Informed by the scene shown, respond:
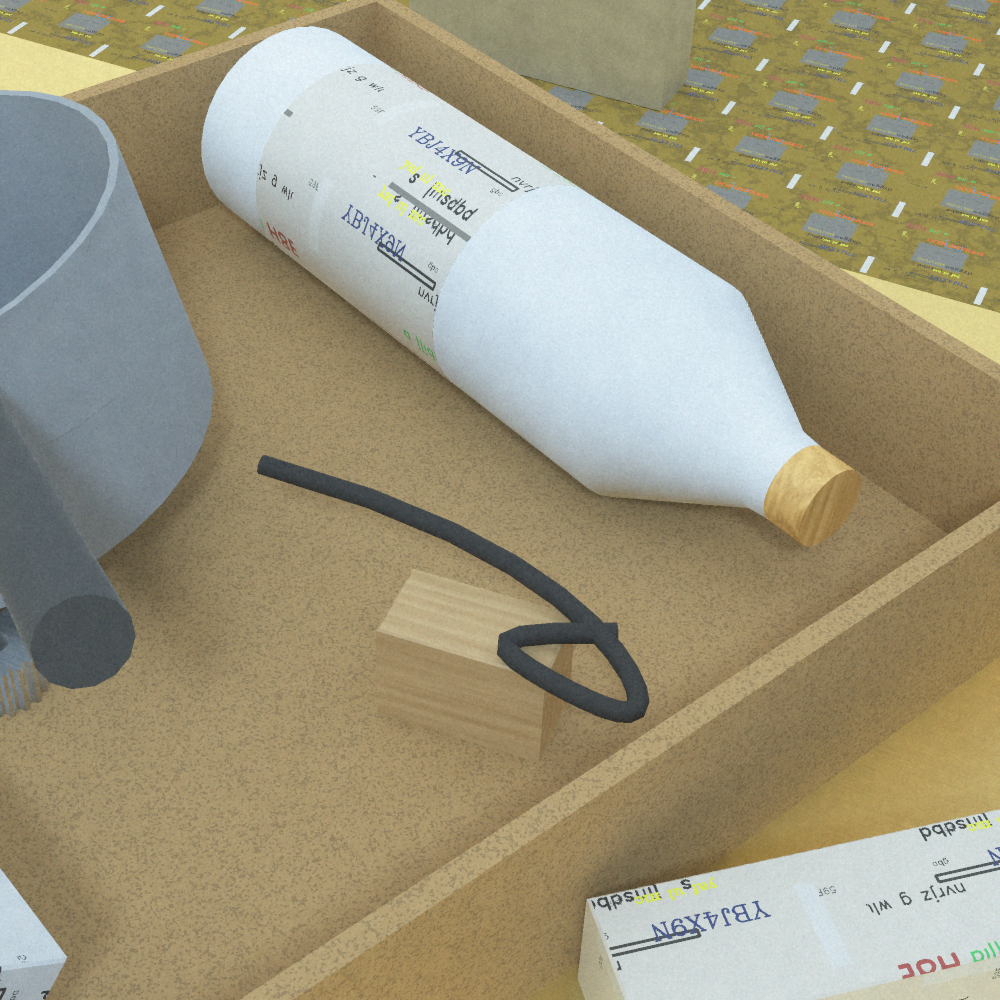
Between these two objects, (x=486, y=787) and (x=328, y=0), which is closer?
(x=486, y=787)

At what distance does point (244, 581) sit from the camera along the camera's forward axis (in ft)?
2.00

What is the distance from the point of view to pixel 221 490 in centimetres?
64.3

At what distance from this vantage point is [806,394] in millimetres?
667

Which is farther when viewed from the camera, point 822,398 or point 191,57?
point 191,57

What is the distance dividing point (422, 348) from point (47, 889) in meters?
0.25

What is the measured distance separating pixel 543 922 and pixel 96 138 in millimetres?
299

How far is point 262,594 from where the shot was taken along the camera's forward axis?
0.60 m

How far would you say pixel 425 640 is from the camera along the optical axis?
0.54 meters

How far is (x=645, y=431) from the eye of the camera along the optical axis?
0.59 meters

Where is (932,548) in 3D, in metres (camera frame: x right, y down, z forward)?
(0.130, 0.015, 0.526)

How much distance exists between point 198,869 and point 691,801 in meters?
0.15

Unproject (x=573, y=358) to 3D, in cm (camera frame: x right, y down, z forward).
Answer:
(2.5, -4.8, 59.6)

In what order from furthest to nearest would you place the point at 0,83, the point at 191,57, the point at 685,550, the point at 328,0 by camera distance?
1. the point at 328,0
2. the point at 0,83
3. the point at 191,57
4. the point at 685,550

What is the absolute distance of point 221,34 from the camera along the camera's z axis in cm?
286.9

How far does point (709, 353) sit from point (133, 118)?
0.937 feet

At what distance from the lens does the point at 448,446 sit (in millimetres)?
666
